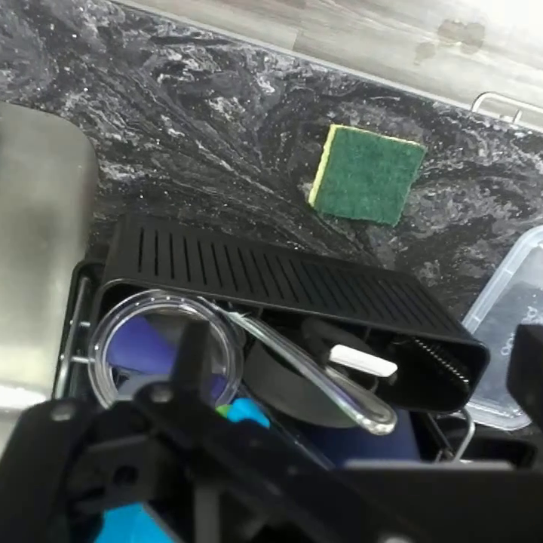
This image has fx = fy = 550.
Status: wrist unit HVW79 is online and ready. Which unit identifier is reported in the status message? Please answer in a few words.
Wrist unit HVW79
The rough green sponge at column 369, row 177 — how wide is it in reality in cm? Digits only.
8.1
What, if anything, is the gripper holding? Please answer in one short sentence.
The gripper does not appear to be holding anything.
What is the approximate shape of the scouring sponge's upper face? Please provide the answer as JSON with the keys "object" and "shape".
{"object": "sponge", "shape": "square"}
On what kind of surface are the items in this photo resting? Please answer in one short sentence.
The items are resting on a dark countertop with a pale, marbled pattern.
